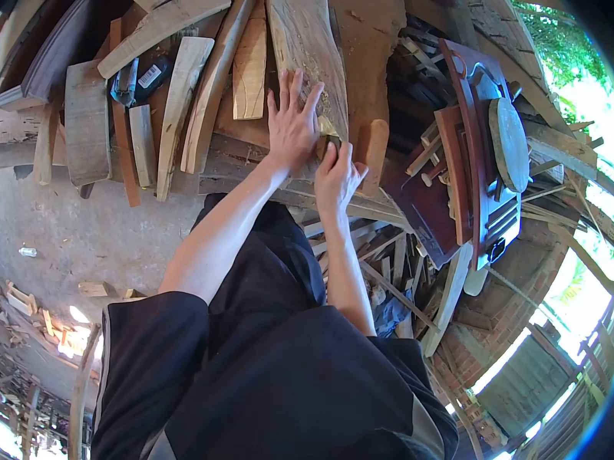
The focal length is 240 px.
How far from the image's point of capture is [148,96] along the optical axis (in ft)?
1.114

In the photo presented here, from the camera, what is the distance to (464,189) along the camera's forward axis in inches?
21.54

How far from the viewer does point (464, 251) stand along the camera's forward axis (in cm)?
122.3

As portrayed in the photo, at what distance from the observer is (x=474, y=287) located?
75.07 inches

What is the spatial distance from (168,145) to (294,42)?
33.1cm

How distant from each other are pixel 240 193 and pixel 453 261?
1.465 meters

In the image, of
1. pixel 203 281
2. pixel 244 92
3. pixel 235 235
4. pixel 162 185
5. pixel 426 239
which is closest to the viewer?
pixel 203 281

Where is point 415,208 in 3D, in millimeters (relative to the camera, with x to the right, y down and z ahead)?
(342, -69, 685)

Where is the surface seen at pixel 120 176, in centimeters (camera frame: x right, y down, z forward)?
(-41.2, -12.4, 39.4)

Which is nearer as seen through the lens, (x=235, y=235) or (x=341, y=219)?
(x=235, y=235)

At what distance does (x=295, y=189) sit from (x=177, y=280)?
50.9cm

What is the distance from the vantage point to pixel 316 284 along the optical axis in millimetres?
542

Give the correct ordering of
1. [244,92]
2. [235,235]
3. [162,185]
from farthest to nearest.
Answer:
[162,185] → [244,92] → [235,235]

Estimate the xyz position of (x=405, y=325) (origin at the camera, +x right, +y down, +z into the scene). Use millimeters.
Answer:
(893, 839, 1845)

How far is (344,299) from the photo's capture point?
43.6cm

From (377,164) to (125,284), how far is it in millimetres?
1843

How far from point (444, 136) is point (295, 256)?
0.489 m

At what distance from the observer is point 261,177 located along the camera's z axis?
14.88 inches

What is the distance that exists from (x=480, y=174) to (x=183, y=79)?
74.4 centimetres

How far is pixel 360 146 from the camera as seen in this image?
1.771 feet

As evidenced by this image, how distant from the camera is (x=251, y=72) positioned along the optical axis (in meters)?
0.382

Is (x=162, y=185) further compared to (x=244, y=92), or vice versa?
(x=162, y=185)

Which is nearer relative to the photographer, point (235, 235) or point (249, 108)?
point (235, 235)
